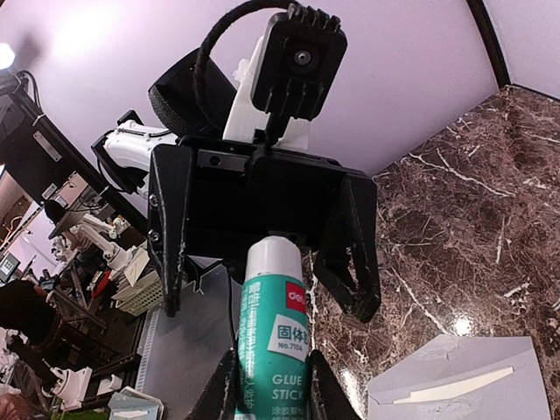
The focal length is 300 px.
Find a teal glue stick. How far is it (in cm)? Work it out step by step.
Position in the image: (273, 325)
Edge pixels: (239, 327), (307, 329)
Size in the image = sqrt((307 - 239)^2 + (329 - 327)^2) = 68 px
Real size: about 2.1 cm
Depth = focal length * real size / size in the image = 300 * 2.1 / 68 = 9.3 cm
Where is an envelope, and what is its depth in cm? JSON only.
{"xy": [465, 378], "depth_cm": 26.4}
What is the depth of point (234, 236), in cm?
17.6
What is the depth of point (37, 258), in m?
2.831
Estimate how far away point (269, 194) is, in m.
0.169
